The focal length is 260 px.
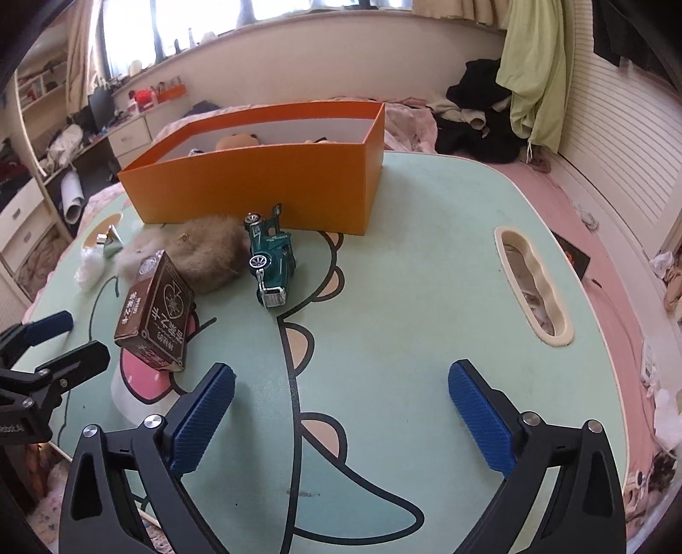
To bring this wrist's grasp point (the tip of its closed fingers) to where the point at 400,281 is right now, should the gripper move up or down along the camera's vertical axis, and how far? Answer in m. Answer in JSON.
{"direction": "up", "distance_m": 0.041}

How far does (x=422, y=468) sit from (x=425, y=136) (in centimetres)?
92.6

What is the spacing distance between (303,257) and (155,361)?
0.112m

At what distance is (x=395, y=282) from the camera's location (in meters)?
0.153

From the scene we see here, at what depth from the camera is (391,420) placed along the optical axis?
10.4 centimetres

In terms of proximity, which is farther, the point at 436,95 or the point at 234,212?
the point at 436,95

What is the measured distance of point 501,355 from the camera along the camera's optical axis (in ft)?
0.387

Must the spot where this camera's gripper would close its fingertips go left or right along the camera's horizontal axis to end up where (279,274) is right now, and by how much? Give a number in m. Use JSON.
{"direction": "left", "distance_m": 0.033}

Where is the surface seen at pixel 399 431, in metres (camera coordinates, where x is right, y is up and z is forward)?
(0.025, -0.061, 0.100)

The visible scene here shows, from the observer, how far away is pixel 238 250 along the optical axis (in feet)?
0.502

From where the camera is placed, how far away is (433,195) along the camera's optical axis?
213 millimetres

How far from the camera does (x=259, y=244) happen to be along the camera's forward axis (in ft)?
0.454

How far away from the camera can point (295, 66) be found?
3.269ft

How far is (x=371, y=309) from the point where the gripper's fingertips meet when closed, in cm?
3.3

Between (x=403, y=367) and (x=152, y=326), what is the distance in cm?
12.3

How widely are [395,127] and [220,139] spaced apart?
61.9 cm

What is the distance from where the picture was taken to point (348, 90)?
3.609 ft

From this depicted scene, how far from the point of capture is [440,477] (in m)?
0.084

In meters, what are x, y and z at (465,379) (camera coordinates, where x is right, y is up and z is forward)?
(0.050, -0.036, 0.093)

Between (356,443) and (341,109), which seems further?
(341,109)

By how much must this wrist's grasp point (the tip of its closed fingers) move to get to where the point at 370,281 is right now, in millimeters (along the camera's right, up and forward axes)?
(16, 41, 25)

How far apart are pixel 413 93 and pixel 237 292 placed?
144.0 cm

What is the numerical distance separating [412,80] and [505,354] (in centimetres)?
144.5

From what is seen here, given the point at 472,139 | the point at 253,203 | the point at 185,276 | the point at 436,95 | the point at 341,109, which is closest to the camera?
the point at 185,276

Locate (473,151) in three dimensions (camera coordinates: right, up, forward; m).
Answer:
(0.460, 0.478, 0.736)

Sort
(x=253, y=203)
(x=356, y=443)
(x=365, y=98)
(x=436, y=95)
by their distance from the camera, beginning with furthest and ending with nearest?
1. (x=365, y=98)
2. (x=436, y=95)
3. (x=253, y=203)
4. (x=356, y=443)

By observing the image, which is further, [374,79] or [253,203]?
[374,79]
